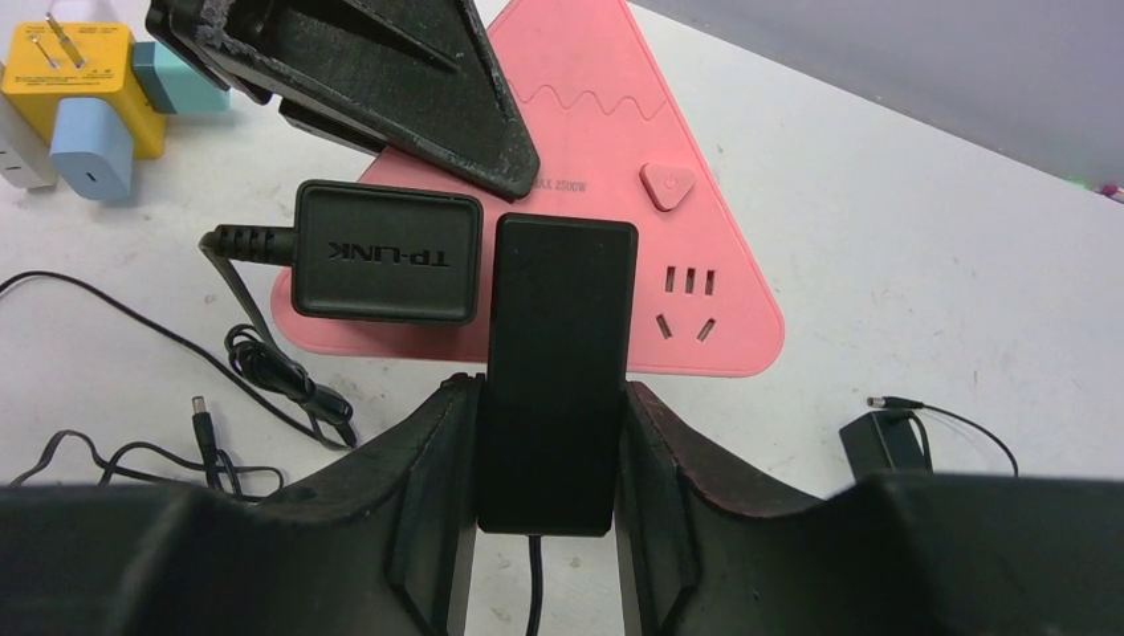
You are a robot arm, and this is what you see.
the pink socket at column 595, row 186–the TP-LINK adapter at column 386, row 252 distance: 74 millimeters
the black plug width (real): 29 millimeters
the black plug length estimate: 69 millimeters
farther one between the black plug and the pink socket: the pink socket
